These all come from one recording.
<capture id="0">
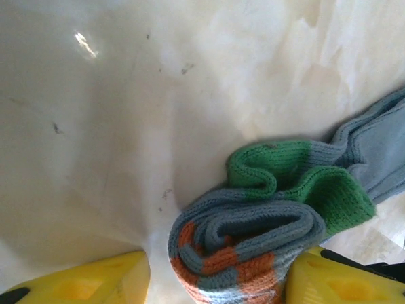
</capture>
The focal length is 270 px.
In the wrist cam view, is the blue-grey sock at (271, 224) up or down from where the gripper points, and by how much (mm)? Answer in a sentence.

That's 18mm up, gripper frame.

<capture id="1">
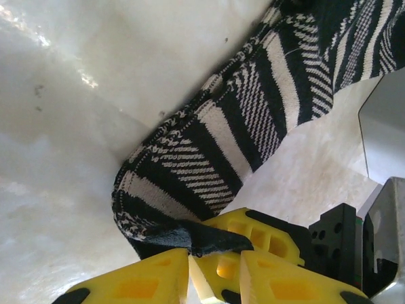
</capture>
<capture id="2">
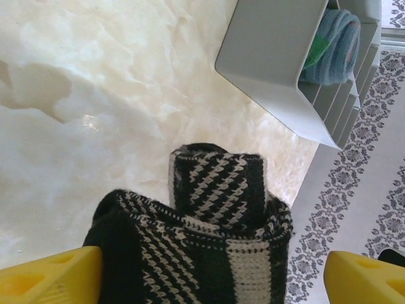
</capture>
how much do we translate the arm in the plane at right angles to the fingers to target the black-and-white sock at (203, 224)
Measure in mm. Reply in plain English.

Needs 3mm left and 23mm up to point at the black-and-white sock at (203, 224).

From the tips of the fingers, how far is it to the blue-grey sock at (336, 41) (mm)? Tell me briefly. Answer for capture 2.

Approximately 197mm.

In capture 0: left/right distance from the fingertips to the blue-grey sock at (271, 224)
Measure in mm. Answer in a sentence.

It comes to 18mm right.

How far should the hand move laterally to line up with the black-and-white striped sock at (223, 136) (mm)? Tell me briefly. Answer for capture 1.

Something like 5mm right.

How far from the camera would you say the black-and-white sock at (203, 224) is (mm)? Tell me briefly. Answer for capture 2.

Depth: 77mm.

